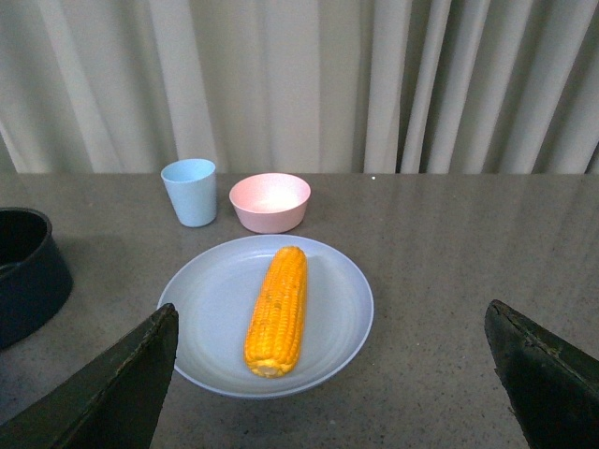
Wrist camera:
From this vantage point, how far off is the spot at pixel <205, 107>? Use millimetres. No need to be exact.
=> Maybe 643 mm.
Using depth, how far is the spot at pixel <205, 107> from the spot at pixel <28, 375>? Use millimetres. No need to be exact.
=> That's roughly 466 mm.
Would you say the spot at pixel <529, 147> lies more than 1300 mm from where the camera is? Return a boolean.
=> false
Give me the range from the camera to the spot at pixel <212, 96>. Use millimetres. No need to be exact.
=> Roughly 644 mm.
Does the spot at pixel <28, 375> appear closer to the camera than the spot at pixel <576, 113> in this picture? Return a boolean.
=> true
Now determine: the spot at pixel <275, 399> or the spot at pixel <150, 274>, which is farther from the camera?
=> The spot at pixel <150, 274> is deeper.
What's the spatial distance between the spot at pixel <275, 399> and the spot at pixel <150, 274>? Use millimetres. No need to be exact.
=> Around 242 mm, point to point.
